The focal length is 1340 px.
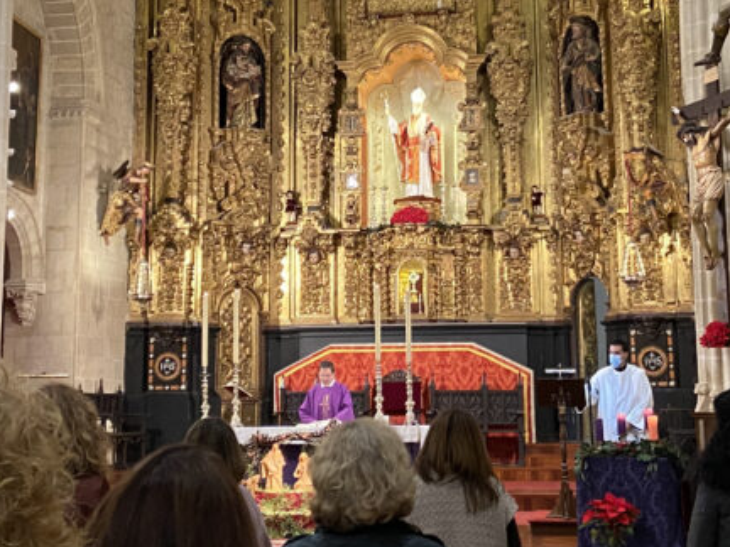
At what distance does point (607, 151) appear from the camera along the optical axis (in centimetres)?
2102

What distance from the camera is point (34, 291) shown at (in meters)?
19.1

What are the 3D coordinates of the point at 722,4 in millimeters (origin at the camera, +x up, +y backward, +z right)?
(2474, -12218, 3277)

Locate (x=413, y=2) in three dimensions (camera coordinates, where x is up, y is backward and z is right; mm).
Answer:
(4586, -22463, 814)

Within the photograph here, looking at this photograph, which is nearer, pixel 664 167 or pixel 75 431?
pixel 75 431

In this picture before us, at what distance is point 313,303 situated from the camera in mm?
22038

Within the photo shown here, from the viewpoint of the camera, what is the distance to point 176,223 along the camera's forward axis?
21231mm

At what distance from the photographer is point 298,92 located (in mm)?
22480

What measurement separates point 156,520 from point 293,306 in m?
19.9

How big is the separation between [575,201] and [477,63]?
3005 millimetres

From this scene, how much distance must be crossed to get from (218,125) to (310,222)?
7.31ft

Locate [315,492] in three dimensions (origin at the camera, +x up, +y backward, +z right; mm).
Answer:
(-526, -3286, -121)

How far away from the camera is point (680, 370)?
1960cm

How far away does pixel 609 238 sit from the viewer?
67.9 ft

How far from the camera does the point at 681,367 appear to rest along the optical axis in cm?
1961

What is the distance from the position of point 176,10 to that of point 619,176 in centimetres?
757

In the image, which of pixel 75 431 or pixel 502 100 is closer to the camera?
pixel 75 431

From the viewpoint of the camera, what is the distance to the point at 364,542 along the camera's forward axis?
323 centimetres

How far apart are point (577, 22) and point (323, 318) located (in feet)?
20.5

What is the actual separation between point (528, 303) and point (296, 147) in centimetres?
467

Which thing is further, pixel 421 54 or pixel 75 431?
pixel 421 54
